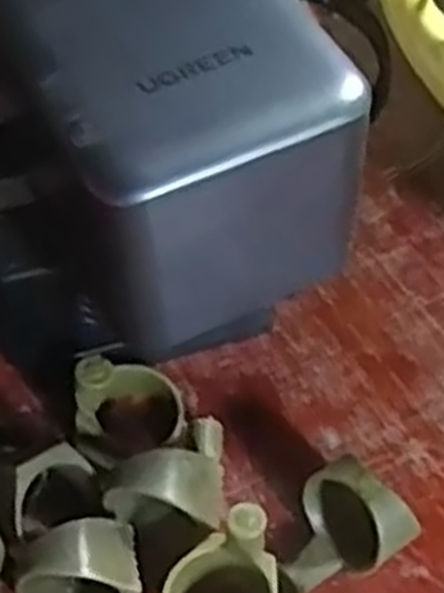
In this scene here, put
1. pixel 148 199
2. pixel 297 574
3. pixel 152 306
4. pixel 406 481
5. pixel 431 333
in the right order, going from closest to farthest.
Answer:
pixel 148 199
pixel 152 306
pixel 297 574
pixel 406 481
pixel 431 333

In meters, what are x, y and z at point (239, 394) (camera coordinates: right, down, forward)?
(0.004, 0.025, 0.245)

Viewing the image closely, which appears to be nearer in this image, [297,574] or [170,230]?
[170,230]

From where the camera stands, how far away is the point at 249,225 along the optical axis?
0.172 metres

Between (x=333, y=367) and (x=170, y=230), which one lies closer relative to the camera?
(x=170, y=230)

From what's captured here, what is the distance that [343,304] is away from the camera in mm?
257

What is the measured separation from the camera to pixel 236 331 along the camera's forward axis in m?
0.252

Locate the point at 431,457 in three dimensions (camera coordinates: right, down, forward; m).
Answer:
(0.050, 0.039, 0.232)

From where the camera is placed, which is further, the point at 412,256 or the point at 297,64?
the point at 412,256

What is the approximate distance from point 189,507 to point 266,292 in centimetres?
5.2

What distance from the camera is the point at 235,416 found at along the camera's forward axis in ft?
0.789

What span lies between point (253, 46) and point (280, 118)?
16 millimetres

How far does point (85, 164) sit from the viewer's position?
0.159m

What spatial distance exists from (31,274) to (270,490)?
76 mm

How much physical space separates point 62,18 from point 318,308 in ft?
0.365

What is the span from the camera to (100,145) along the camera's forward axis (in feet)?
0.520

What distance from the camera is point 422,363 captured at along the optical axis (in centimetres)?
24.7

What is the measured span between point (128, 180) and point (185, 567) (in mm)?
89

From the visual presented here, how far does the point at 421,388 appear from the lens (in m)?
0.243

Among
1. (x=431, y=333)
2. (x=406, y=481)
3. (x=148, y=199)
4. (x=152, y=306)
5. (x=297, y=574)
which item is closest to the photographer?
(x=148, y=199)

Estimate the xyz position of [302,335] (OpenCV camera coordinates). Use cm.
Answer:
(2.1, 1.0, 25.2)

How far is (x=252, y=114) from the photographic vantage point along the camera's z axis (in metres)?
0.164
